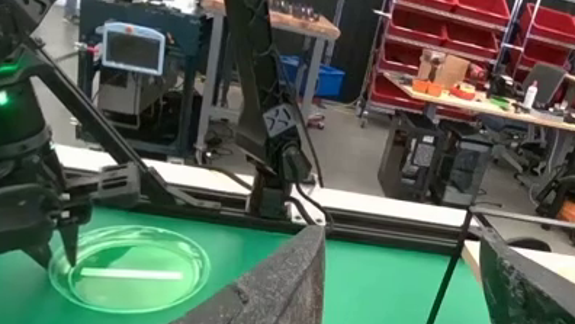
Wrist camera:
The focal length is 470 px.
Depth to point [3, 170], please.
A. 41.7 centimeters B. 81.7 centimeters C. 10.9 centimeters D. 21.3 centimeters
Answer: A
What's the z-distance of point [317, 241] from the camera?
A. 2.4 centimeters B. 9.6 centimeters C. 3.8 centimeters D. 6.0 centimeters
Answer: B
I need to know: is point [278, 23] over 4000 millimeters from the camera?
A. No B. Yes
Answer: A
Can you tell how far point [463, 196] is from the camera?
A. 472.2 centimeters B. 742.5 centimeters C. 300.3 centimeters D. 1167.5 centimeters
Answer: C
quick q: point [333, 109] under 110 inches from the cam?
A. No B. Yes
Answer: A
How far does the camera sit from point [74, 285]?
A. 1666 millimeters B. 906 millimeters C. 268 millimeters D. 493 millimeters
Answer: D
